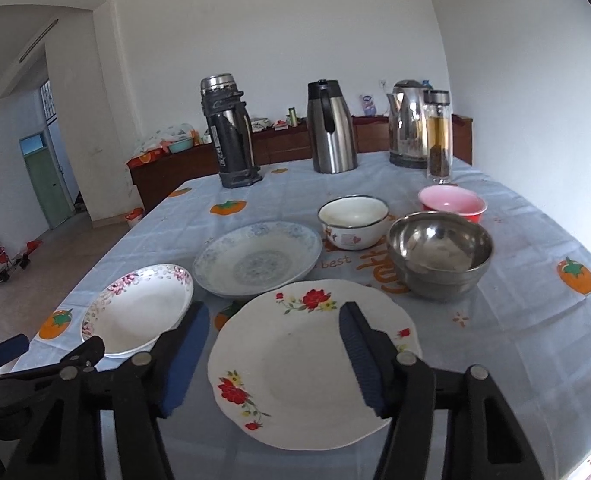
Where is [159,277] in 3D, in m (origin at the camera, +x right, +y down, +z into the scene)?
(-0.203, 0.056, 0.357)

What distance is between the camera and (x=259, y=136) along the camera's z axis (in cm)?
229.5

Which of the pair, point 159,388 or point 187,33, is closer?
point 159,388

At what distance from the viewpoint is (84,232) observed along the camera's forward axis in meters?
3.281

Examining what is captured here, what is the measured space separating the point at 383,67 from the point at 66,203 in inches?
259.31

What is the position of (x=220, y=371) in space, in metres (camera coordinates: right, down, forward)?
(-0.061, 0.111, 0.197)

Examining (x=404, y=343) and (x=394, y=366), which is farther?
(x=404, y=343)

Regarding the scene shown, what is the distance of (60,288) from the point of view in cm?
190.7

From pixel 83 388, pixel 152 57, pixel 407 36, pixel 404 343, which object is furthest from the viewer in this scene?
pixel 152 57

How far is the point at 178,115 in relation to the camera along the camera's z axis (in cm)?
258.0

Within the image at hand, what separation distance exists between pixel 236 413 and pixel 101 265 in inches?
19.04

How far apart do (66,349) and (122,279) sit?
149 mm

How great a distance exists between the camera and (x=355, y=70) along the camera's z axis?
2246 mm

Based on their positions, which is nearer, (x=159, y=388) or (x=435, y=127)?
(x=159, y=388)

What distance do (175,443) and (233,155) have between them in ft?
2.229

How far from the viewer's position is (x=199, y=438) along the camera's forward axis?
0.162 m

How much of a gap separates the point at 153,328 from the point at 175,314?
0.117ft

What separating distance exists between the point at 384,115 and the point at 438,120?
2.181 metres

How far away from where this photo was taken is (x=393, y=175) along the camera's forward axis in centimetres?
62.7

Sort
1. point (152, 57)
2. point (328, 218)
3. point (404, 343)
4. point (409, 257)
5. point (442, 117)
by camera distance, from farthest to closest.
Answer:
point (152, 57)
point (442, 117)
point (328, 218)
point (409, 257)
point (404, 343)

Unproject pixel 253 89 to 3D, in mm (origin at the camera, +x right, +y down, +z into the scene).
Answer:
(-407, -1578, 2415)

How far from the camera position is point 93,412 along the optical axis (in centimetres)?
5.5

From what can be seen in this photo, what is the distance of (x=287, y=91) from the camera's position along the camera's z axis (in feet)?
7.909
